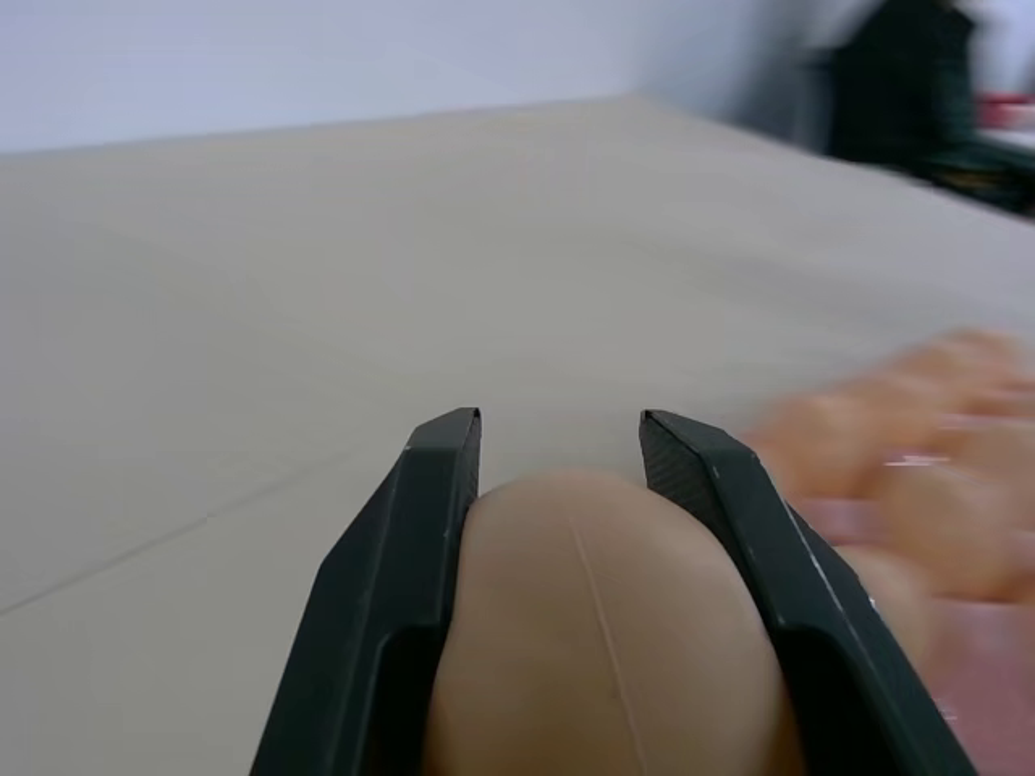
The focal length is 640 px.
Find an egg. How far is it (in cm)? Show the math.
Location: (608, 650)
Opposite edges: (452, 624), (760, 624)
Size in pixels = 760 − 452 = 308 px
Actual size ≈ 2.9 cm
Depth = focal length × actual size / size in pixels = 640 × 2.9 / 308 = 6.0 cm
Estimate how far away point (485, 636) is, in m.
0.060
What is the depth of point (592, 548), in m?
0.064
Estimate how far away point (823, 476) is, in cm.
20.9
